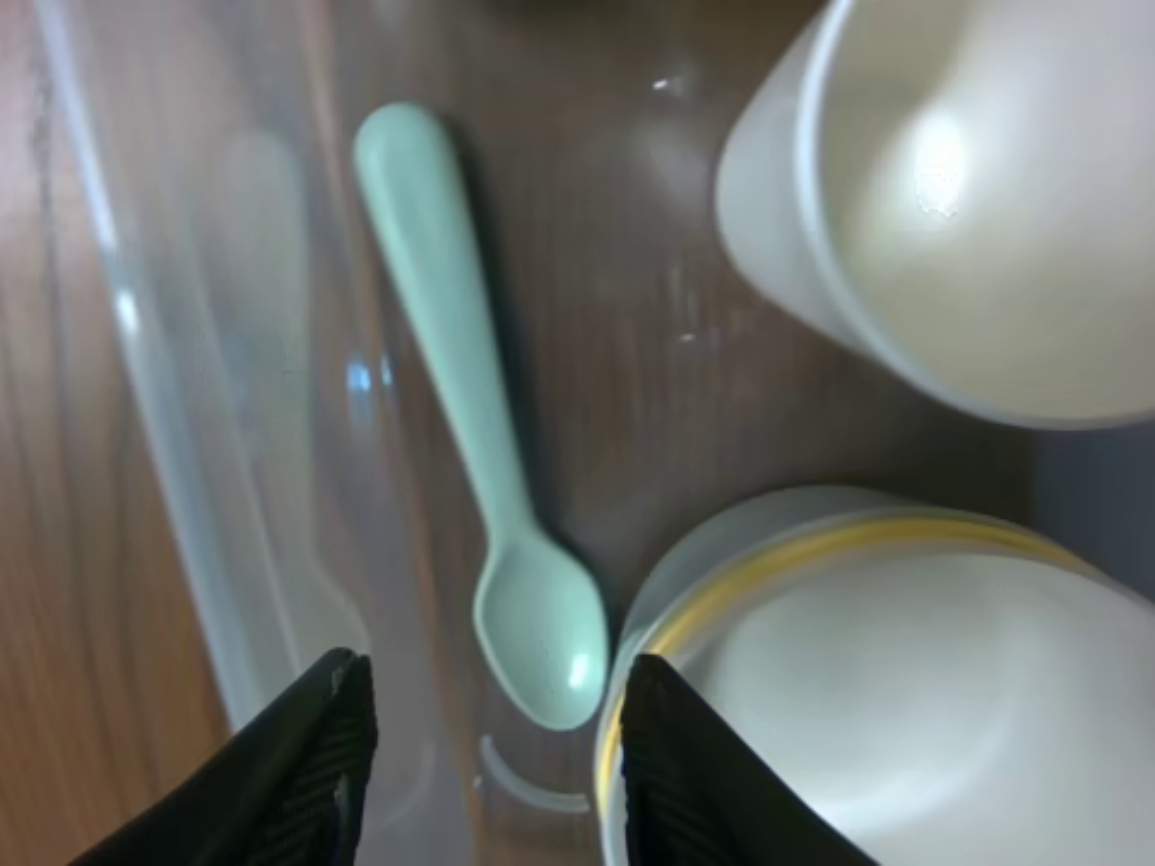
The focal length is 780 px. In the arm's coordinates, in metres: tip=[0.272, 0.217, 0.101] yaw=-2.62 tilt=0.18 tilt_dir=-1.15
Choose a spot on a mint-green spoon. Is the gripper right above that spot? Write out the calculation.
Mint-green spoon: pixel (475, 412)
Where the gripper would land: (483, 467)
Offset right in the picture ≈ -0.001 m
Offset up in the picture ≈ 0.014 m
Picture right, in the arm's axes = (cos(yaw), sin(yaw)) = (cos(-2.62), sin(-2.62)) = (-0.867, -0.498)
Picture up, in the arm's axes = (-sin(yaw), cos(yaw)) = (0.498, -0.867)
Move = offset right × picture right + offset up × picture up = -0.001 × (-0.867, -0.498) + 0.014 × (0.498, -0.867) = (0.008, -0.012) m
Target = tip + move = (0.272, 0.217) + (0.008, -0.012) = (0.280, 0.205) m
Length of the move = √(0.008² + (-0.012)²) = 0.014 m
Lined up (within 0.02 m)? 0.014 < 0.02, so yes
